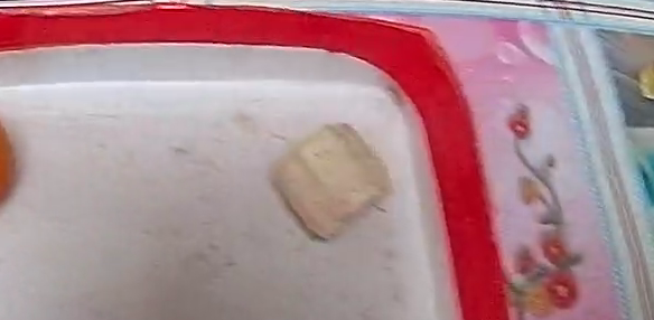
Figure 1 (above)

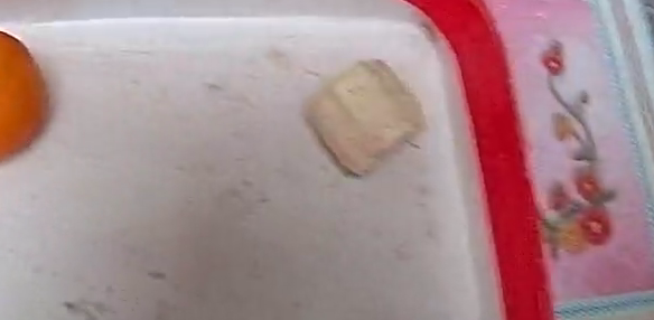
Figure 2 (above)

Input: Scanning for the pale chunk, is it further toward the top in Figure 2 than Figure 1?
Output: Yes
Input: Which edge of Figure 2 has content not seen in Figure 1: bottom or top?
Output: Bottom
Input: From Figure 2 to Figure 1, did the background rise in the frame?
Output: No
